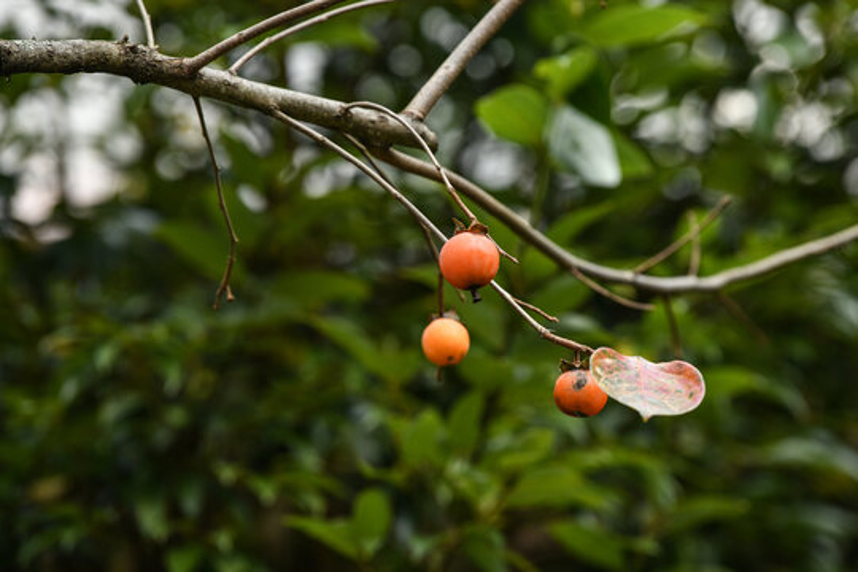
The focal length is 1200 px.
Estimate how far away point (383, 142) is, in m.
0.469
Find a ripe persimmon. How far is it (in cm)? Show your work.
Position in the image: (469, 261)
Edges: (447, 280), (491, 240)
Apparent span = √((491 - 447)² + (280 - 240)²) = 59 px
Actual span ≈ 2.1 cm
Depth = focal length · actual span / apparent span = 1200 · 2.1 / 59 = 42.7 cm
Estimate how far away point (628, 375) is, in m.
0.405
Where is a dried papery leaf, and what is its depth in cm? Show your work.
Position in the image: (647, 383)
Edges: (590, 367), (703, 398)
Apparent span = √((703 - 590)² + (398 - 367)²) = 117 px
Actual span ≈ 3.9 cm
Depth = focal length · actual span / apparent span = 1200 · 3.9 / 117 = 40.0 cm
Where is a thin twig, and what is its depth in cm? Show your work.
Position in the image: (418, 216)
Edges: (272, 108), (590, 350)
Apparent span = √((590 - 272)² + (350 - 108)²) = 400 px
Actual span ≈ 14.7 cm
Depth = focal length · actual span / apparent span = 1200 · 14.7 / 400 = 44.1 cm
